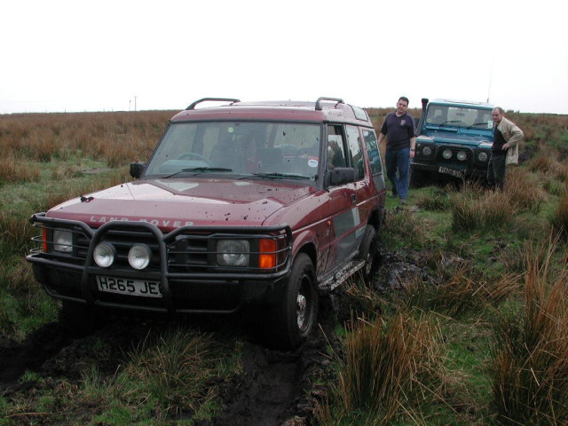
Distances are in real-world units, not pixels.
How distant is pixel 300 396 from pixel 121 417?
1.02 m

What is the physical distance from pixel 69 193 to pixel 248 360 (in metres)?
5.55

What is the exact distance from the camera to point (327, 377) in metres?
3.63

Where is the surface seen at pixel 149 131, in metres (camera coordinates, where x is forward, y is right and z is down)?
(22.00, -5.13, -3.10)

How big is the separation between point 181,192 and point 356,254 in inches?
90.9

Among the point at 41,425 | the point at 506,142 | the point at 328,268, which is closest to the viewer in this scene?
the point at 41,425

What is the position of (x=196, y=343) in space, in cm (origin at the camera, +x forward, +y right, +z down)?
(384, -58, 86)

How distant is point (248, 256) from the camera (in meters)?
3.61

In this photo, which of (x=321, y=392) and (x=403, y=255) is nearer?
(x=321, y=392)

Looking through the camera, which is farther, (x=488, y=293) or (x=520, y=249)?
(x=520, y=249)

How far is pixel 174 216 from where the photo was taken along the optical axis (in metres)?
3.68

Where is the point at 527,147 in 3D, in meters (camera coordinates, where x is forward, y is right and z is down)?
(23.17, 9.78, -2.62)

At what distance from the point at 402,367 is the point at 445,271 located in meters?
2.73

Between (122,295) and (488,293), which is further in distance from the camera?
(488,293)

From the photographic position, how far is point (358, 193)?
571 cm

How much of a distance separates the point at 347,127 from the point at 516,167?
11.1 meters

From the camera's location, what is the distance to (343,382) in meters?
3.23

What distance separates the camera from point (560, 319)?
335 cm

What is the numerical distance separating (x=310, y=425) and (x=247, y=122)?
2810 millimetres

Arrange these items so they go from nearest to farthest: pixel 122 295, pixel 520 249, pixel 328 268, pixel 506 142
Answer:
1. pixel 122 295
2. pixel 328 268
3. pixel 520 249
4. pixel 506 142

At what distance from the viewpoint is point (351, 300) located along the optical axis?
4934mm

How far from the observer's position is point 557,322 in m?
3.35

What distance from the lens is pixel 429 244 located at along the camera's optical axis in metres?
7.52
